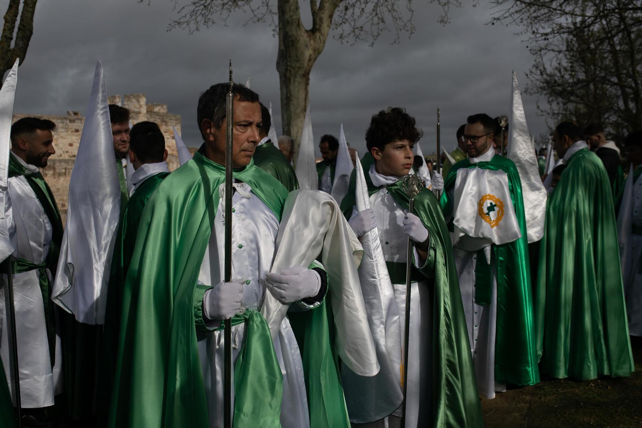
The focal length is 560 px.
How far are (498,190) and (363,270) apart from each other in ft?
6.54

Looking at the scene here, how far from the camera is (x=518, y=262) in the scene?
15.9 ft

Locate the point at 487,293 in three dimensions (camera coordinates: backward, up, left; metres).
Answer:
(-4.82, -0.68, -1.43)

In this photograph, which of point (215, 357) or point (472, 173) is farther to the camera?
point (472, 173)

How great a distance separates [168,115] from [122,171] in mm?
17494

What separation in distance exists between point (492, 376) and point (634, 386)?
1338mm

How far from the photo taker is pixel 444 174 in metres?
8.81

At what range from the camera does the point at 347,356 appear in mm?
2607

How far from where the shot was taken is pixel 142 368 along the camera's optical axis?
90.4 inches

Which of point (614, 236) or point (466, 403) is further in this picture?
point (614, 236)

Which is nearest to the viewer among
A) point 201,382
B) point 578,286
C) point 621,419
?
point 201,382

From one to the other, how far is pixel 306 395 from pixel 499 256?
9.36 ft

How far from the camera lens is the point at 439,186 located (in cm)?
462

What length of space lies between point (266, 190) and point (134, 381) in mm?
997

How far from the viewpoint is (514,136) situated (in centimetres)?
517

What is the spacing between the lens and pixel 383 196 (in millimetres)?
3654

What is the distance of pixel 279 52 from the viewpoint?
31.7 feet

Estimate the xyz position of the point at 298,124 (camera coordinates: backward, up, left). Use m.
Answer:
(-9.48, 1.50, 0.38)

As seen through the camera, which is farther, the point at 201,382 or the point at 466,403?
the point at 466,403

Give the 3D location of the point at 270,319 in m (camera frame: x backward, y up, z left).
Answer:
(-2.38, -0.45, 0.21)

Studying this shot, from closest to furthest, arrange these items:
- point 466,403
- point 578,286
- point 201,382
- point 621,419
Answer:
point 201,382 → point 466,403 → point 621,419 → point 578,286

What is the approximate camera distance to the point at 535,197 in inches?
202

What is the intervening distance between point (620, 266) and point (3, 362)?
17.0 feet
